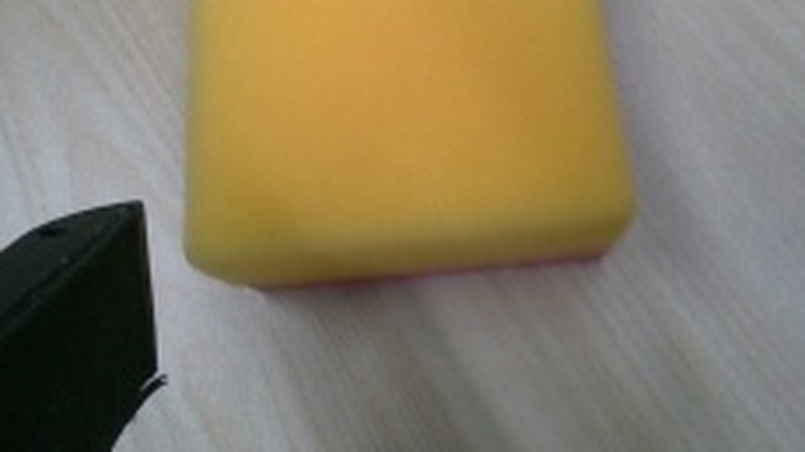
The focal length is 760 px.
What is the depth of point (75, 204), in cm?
15.5
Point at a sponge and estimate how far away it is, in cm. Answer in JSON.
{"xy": [397, 15], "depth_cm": 12.5}
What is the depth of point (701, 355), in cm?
13.6
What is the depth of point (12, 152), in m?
0.160
